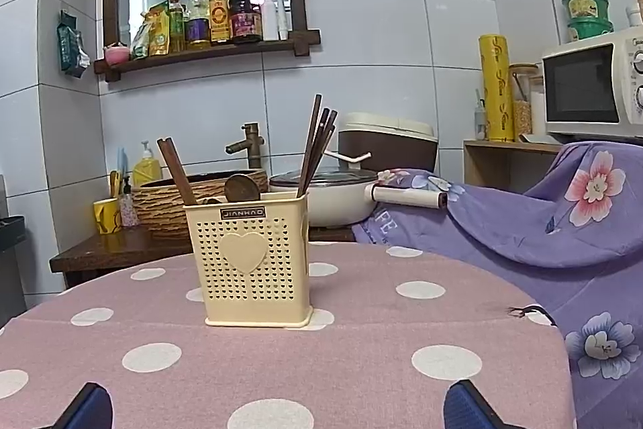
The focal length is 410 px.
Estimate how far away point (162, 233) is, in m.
1.033
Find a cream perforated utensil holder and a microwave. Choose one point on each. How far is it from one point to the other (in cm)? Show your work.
Cream perforated utensil holder: at (249, 247), depth ≈ 47.4 cm
Microwave: at (603, 80), depth ≈ 65.1 cm
Difference in the image plane ≈ 87.6 cm
Depth difference = 65.1 − 47.4 = 17.7 cm
Total distance = √(difference in the image plane² + depth difference²) = √(87.6² + 17.7²) = 89.4 cm
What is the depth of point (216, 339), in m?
0.481
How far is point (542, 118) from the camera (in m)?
0.955
